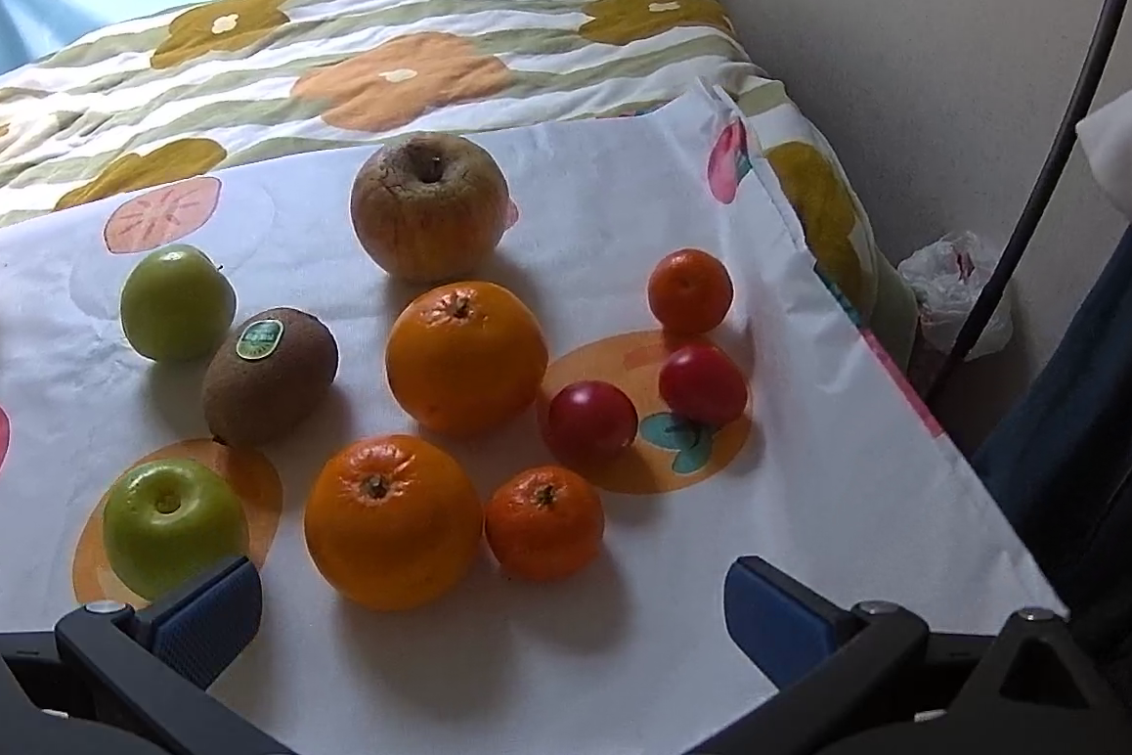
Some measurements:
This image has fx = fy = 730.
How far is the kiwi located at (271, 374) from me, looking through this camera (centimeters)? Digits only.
27.5
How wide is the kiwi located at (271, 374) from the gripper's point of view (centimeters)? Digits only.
4.7
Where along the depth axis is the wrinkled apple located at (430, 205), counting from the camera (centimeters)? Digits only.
30.7
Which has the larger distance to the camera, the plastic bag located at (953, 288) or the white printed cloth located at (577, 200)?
plastic bag
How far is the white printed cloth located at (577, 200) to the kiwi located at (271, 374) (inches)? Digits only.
7.9
